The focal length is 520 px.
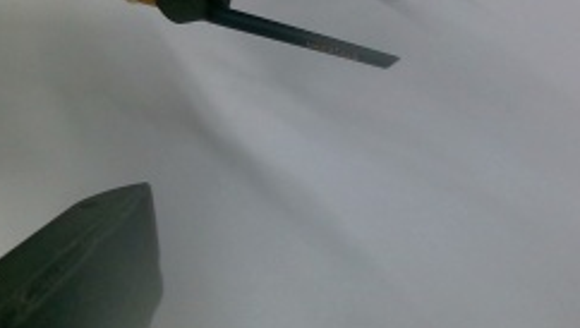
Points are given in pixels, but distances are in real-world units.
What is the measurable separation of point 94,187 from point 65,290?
0.644 ft

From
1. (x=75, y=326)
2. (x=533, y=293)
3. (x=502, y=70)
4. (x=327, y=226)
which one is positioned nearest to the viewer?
(x=75, y=326)

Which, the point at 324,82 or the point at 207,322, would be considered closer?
the point at 207,322

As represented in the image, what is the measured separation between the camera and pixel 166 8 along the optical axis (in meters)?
0.228

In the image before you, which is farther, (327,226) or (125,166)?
(125,166)

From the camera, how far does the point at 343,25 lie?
1.172 ft

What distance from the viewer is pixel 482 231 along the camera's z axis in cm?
21.3

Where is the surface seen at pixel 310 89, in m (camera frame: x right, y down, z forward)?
(0.013, -0.043, 0.302)

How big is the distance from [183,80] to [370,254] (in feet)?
0.547

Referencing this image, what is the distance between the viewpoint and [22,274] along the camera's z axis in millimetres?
65

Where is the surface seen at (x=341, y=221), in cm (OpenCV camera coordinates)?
(2.3, 2.5, 22.6)

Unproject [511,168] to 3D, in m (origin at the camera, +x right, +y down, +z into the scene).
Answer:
(0.107, 0.002, 0.240)

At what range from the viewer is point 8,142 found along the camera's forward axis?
0.283 metres

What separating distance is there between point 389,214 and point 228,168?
0.081m

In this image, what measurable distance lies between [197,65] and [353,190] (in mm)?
143

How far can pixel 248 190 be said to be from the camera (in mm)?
245

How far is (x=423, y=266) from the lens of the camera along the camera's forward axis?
203mm

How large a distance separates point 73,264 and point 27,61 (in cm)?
31.3

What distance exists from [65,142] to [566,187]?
0.811 feet

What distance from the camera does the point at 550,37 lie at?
0.331m

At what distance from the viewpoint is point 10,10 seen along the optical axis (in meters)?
0.397

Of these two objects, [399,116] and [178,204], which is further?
[399,116]

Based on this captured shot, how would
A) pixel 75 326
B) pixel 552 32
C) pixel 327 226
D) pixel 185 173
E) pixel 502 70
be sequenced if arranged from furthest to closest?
pixel 552 32 → pixel 502 70 → pixel 185 173 → pixel 327 226 → pixel 75 326
